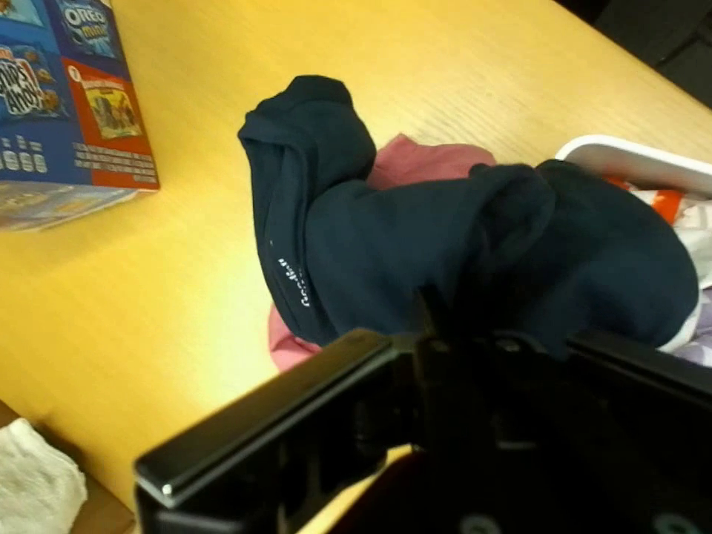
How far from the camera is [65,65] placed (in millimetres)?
458

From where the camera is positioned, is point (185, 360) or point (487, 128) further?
point (185, 360)

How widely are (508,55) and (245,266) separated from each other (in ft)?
1.070

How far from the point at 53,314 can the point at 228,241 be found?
23.6 cm

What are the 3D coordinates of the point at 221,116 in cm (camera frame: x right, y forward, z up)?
(-13.8, 55.9, 15.5)

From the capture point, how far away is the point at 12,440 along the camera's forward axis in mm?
575

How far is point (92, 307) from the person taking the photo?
0.612 m

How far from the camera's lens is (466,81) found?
1.653 ft

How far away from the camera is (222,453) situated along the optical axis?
90 mm

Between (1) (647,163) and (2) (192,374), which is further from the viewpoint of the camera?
(2) (192,374)

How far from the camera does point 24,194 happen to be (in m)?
0.417

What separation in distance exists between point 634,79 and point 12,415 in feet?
2.437

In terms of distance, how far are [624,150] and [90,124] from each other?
0.422 metres

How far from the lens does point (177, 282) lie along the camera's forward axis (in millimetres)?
587

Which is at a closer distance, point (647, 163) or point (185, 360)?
point (647, 163)

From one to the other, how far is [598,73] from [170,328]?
0.492 meters

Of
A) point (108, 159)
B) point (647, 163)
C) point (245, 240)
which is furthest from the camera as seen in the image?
point (245, 240)

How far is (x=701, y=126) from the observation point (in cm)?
46.6

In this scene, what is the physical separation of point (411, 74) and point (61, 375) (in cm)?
51.3

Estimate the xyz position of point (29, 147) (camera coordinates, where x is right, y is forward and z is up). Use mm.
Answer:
(-238, 396, 87)

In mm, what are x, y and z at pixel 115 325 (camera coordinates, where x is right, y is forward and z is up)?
(-270, 608, -66)

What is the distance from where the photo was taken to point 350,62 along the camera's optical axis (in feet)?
1.721

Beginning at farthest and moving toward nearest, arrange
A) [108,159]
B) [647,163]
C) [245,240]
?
[245,240] > [108,159] > [647,163]
